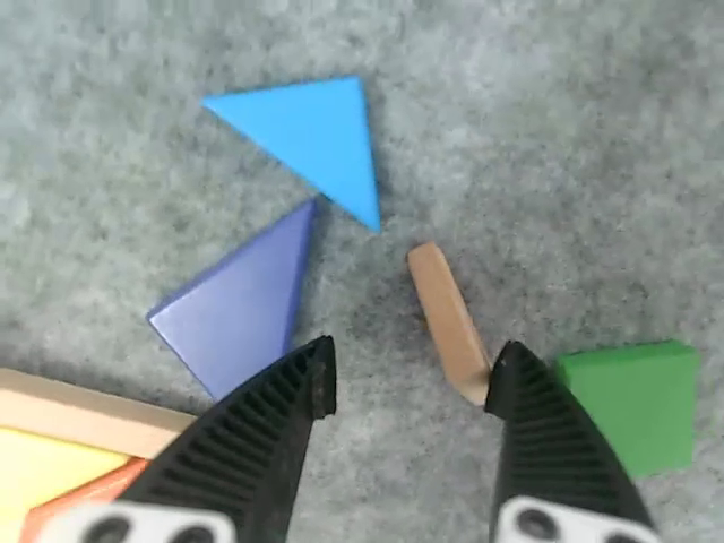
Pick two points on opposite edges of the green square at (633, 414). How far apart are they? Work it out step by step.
Actual size ≈ 3.7 cm
Edge pixels: (624, 347), (642, 477)
Apparent size = √((642 − 624)² + (477 − 347)²) = 131 px
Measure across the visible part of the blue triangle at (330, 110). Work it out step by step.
Actual size ≈ 2.4 cm
Edge pixels: (289, 166), (355, 77)
Apparent size = √((355 − 289)² + (166 − 77)²) = 111 px
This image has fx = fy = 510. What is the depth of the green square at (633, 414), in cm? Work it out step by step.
Distance = focal length × actual size / apparent size = 510 × 3.7 / 131 = 14.4 cm
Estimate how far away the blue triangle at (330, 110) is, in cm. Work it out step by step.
Distance = focal length × actual size / apparent size = 510 × 2.4 / 111 = 11.0 cm
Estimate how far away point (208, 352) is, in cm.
12.3
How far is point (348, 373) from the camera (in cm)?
13.7
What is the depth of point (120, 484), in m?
0.132
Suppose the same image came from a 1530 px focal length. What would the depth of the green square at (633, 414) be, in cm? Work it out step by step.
Distance = focal length × actual size / apparent size = 1530 × 3.7 / 131 = 43.2 cm
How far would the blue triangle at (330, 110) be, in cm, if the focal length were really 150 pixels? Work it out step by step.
Distance = focal length × actual size / apparent size = 150 × 2.4 / 111 = 3.2 cm
